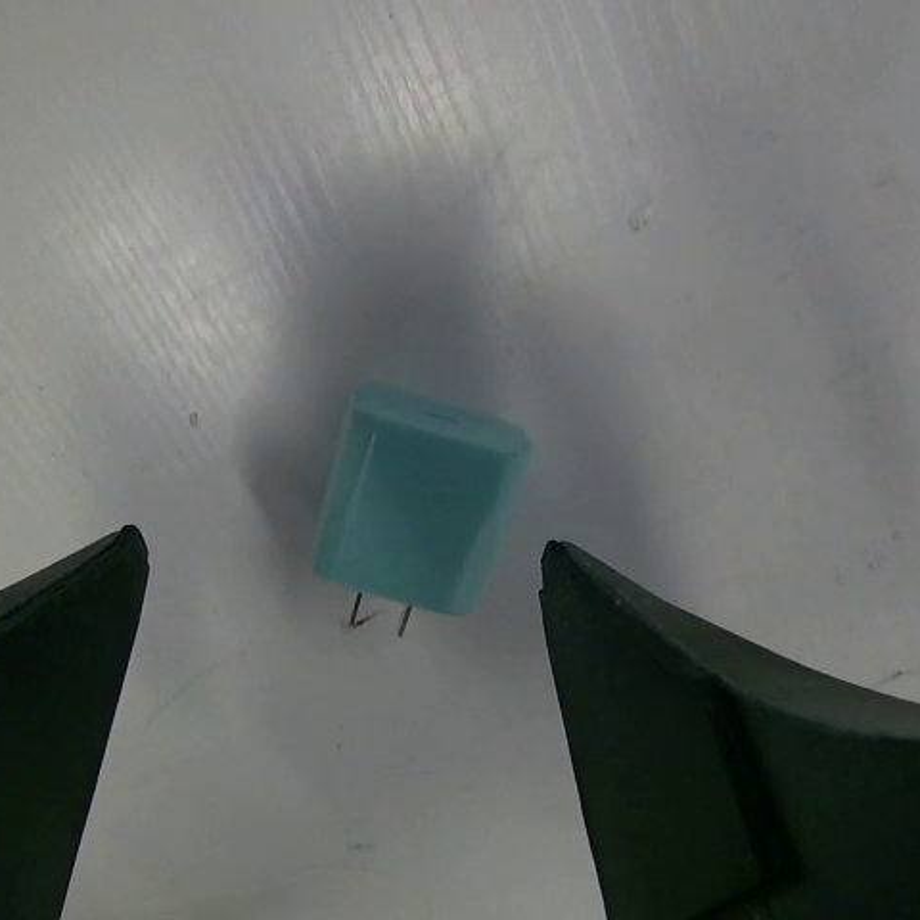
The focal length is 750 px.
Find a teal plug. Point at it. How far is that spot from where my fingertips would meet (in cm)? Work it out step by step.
Where the fingertips would meet: at (341, 554), depth ~ 14.9 cm
Teal plug: at (426, 474), depth ~ 16.1 cm
Ahead = object depth - fingertip depth = 16.1 - 14.9 = 1.2 cm
Right of the fingertips ~ 1.8 cm
Down from the fingertips ~ -1.6 cm
Straight-line distance = sqrt(ahead**2 + right**2 + down**2) = sqrt(1.2**2 + 1.8**2 + (-1.6)**2) = 2.7 cm
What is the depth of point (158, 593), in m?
0.204
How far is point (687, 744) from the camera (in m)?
0.081
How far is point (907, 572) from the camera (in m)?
0.191
